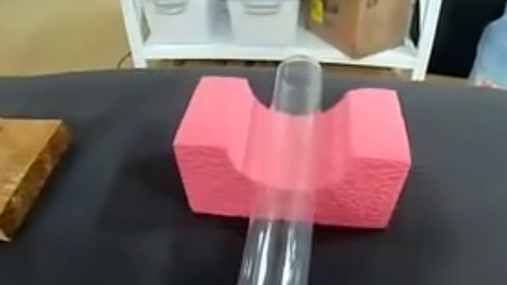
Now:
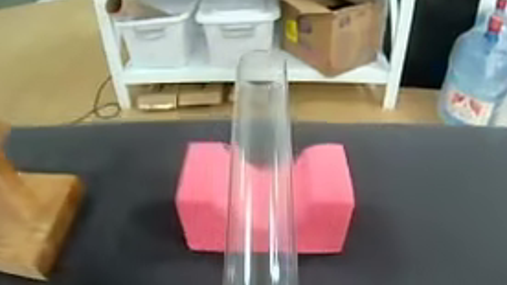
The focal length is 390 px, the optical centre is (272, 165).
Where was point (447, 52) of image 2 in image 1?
[476, 40]
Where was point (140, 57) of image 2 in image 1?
[161, 32]
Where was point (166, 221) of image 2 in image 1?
[164, 173]
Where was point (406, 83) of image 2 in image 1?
[433, 70]
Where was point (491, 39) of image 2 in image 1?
out of view
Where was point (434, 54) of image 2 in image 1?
[462, 42]
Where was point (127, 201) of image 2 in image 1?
[120, 152]
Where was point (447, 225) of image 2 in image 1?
[504, 197]
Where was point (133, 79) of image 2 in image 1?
[153, 55]
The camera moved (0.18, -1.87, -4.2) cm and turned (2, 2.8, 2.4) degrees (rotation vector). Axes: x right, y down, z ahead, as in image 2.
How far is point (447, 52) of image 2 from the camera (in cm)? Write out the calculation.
Match in image 1: (476, 40)
Lens distortion: too large to triangulate
Depth by eye ≈ 155.7 cm
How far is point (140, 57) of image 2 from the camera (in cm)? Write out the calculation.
Match in image 1: (161, 32)
Lens distortion: too large to triangulate
Depth by eye ≈ 147.3 cm
